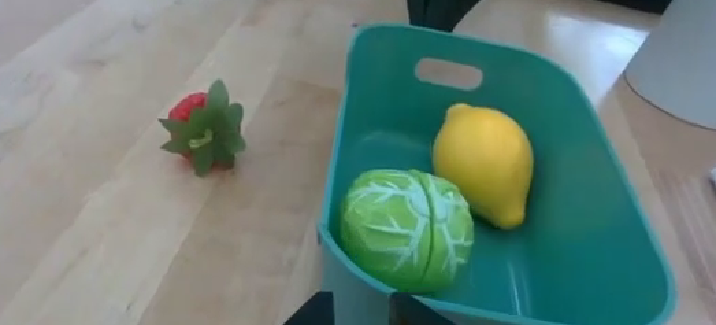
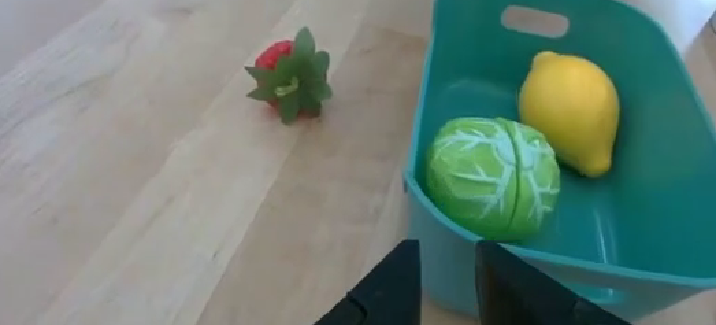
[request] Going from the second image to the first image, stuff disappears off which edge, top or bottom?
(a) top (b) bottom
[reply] (b)
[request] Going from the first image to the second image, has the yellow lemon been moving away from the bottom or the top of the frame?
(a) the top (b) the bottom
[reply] (b)
